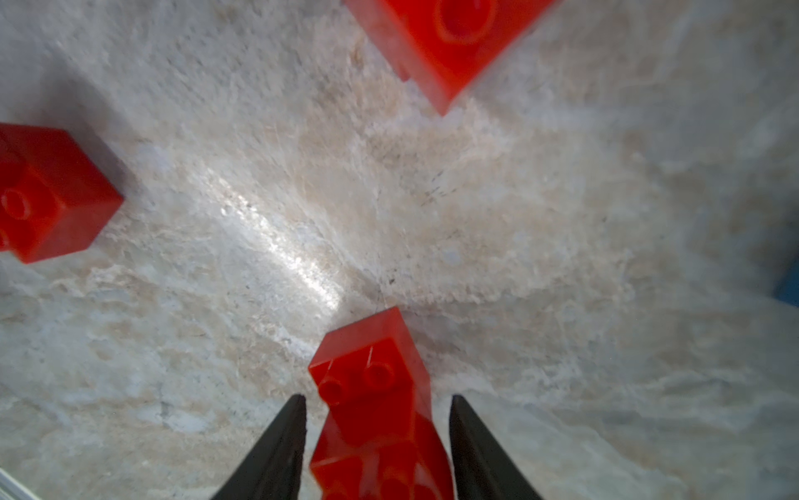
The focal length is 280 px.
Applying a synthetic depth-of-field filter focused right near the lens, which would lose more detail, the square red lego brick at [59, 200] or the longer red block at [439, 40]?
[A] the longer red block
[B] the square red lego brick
[B]
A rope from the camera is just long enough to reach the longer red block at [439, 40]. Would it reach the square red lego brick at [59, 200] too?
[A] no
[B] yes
[A]
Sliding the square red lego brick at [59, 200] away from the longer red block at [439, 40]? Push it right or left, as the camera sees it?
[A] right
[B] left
[B]
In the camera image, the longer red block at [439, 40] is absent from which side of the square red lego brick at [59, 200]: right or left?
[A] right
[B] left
[B]
